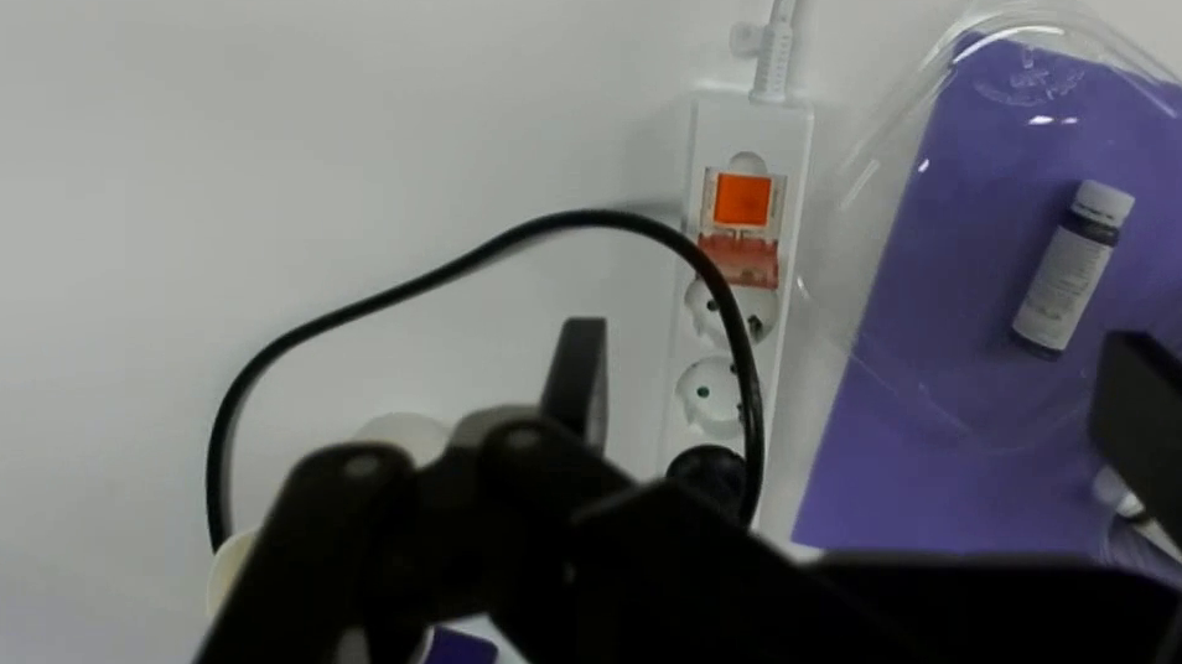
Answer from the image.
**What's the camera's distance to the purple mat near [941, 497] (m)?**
The purple mat near [941, 497] sits about 0.449 meters away.

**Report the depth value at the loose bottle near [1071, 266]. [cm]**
About 38.5 centimeters.

